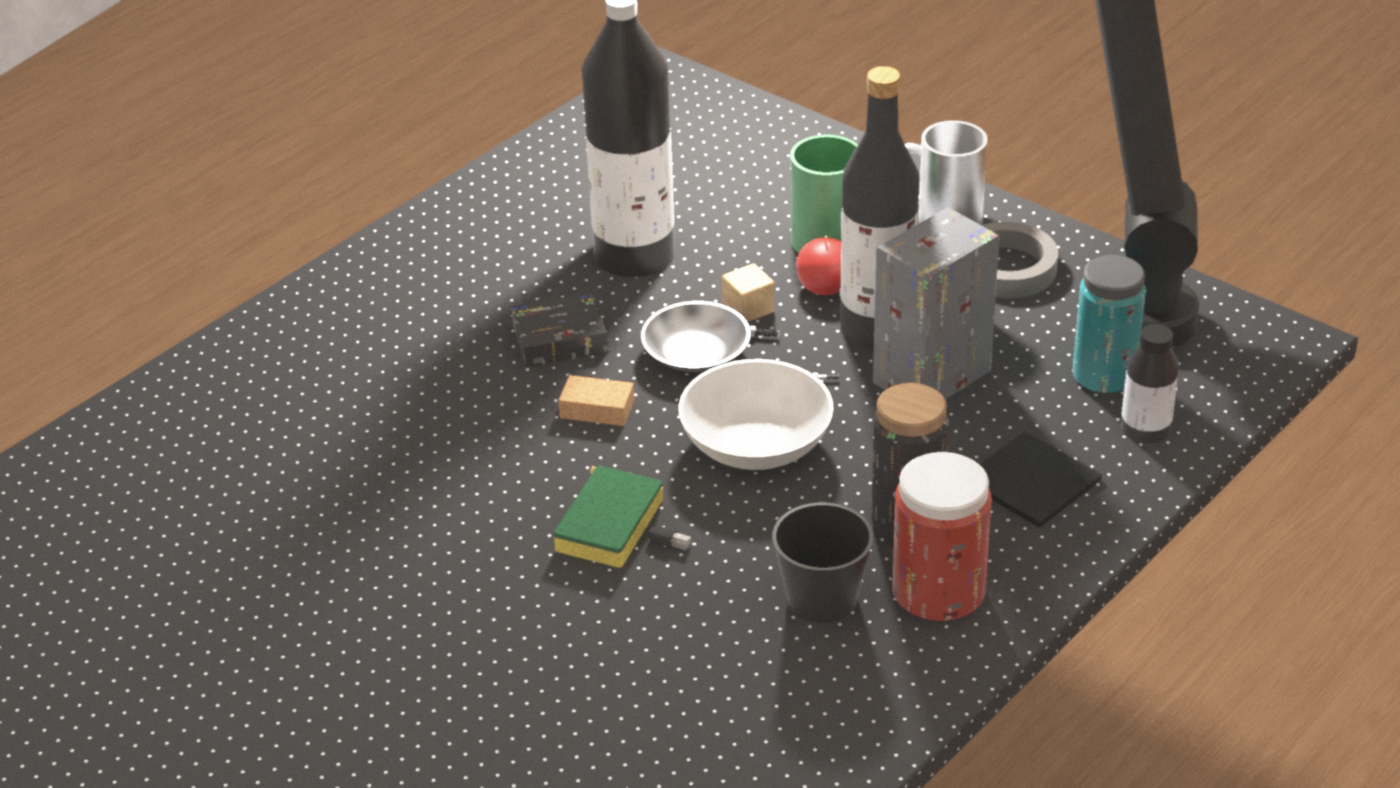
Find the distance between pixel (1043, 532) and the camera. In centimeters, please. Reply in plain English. The depth is 222 centimeters.
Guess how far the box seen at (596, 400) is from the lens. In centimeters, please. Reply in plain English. It's roughly 235 centimeters from the lens.
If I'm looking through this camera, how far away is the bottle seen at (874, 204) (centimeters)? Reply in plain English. I'd say 233 centimeters.
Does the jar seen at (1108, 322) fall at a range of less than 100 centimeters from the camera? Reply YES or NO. NO
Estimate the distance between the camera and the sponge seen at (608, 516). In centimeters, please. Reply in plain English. Close to 222 centimeters.
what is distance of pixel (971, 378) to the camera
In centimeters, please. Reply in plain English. Pixel (971, 378) sits about 239 centimeters away.
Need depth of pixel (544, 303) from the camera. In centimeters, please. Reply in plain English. Somewhere near 247 centimeters.
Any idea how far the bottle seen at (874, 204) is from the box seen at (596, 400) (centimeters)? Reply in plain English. Approximately 33 centimeters.
